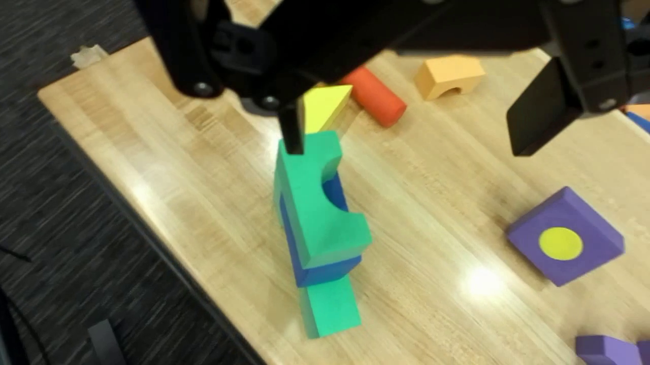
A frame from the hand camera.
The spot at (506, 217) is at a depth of 33.3 cm.
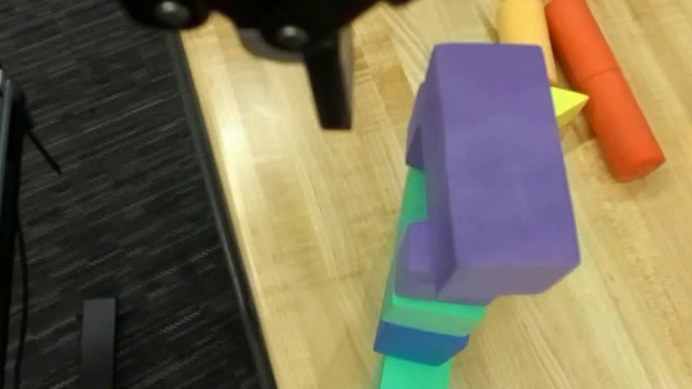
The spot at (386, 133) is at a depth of 41.5 cm.
